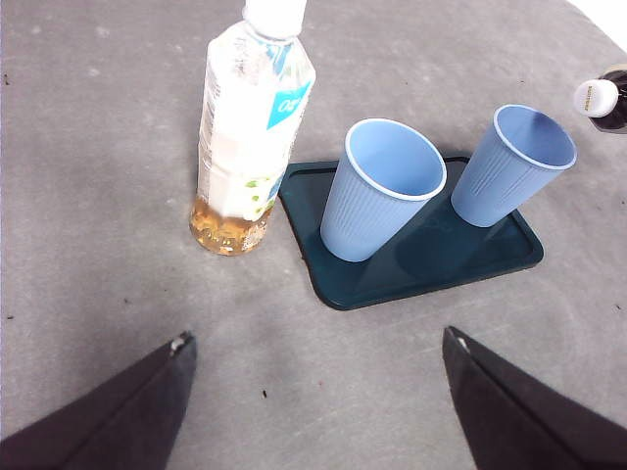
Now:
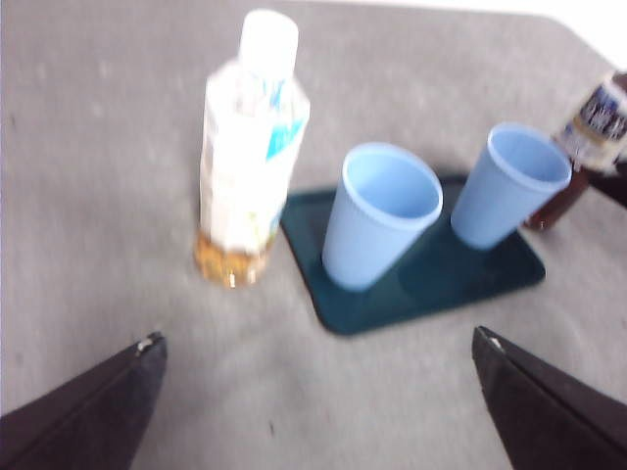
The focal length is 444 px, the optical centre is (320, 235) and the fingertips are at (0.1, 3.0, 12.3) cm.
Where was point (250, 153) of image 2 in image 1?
[251, 121]
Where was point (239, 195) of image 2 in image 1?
[239, 162]
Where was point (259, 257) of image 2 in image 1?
[256, 226]
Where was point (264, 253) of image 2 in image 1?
[261, 222]
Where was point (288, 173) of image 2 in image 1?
[289, 143]
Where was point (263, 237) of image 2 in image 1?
[261, 207]
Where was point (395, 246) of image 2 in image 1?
[395, 221]
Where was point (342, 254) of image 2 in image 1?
[341, 226]
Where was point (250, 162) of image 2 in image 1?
[251, 129]
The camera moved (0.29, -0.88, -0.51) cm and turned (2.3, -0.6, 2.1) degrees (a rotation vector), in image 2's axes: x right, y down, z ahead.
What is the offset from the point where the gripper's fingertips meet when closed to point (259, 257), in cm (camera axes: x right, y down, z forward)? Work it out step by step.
Match in image 1: (256, 226)
Lens distortion: small, but the shift is too small to rely on once the turn is undone
Estimated depth ≈ 35.8 cm
Right of the camera = (x - centre x) · depth / focal length = (259 - 320) · 35.8 / 444 = -4.9 cm
Down from the camera = (y - centre y) · depth / focal length = (257 - 235) · 35.8 / 444 = 1.8 cm
From the fingertips = (right, down, depth) - fingertips = (-4.9, 1.8, 35.8) - (0.1, 3.0, 12.3) = (-5.0, -1.2, 23.5) cm
Would the fingertips close on that exact spot? no
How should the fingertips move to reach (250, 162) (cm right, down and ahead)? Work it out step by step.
Match in image 1: (251, 129)
Lens distortion: small, but the shift is too small to rely on once the turn is undone
Estimated depth ≈ 27.0 cm
Right of the camera = (x - centre x) · depth / focal length = (250 - 320) · 27.0 / 444 = -4.3 cm
Down from the camera = (y - centre y) · depth / focal length = (162 - 235) · 27.0 / 444 = -4.4 cm
From the fingertips = (right, down, depth) - fingertips = (-4.3, -4.4, 27.0) - (0.1, 3.0, 12.3) = (-4.4, -7.4, 14.7) cm
Would the fingertips close on that exact spot? no
